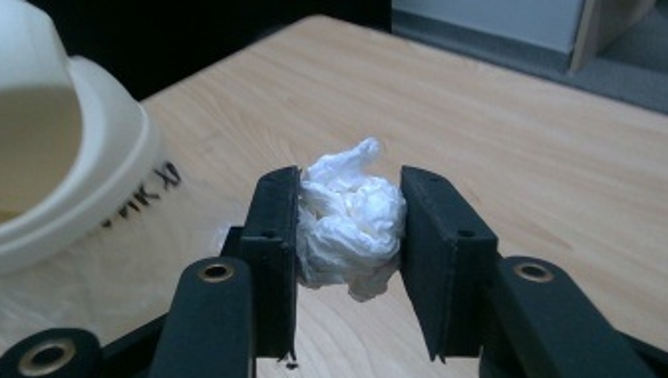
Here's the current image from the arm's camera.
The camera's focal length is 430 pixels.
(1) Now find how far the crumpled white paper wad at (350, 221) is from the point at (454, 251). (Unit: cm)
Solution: ~2.7 centimetres
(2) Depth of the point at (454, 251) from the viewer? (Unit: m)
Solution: Around 0.074 metres.
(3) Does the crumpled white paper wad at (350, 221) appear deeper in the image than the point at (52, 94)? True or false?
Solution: False
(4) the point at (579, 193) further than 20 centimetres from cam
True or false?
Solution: True
